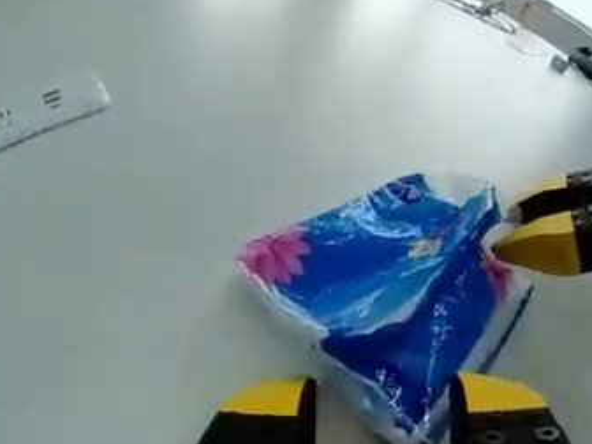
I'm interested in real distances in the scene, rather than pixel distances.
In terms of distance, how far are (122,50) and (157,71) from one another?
0.185ft

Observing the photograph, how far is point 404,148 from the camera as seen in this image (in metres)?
0.258

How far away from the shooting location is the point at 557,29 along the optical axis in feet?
4.582

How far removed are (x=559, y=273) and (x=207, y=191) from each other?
0.180m

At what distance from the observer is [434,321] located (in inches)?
5.82

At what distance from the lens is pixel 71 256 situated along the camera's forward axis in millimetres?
147

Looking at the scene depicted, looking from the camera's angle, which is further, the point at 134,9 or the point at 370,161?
the point at 134,9

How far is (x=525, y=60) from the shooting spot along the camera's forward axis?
649 mm

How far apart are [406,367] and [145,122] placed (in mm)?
200

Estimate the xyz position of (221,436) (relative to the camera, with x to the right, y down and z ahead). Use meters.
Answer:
(-0.022, 0.053, 0.082)

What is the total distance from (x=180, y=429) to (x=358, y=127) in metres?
0.224

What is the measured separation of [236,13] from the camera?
14.84 inches

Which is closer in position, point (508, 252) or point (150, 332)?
point (150, 332)

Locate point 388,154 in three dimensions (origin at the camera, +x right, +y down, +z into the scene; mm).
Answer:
(63, -47, 248)

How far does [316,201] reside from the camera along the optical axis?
7.92 inches

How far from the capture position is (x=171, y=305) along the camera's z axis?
0.145 m

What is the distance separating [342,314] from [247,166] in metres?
0.115

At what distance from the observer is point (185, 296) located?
0.488 ft

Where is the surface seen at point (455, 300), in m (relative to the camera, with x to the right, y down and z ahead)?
(0.072, 0.037, 0.156)

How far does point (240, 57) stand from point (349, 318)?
26.1cm

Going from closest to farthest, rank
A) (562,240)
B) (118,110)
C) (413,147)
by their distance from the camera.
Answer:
(562,240), (118,110), (413,147)

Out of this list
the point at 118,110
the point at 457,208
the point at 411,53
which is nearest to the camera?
the point at 457,208
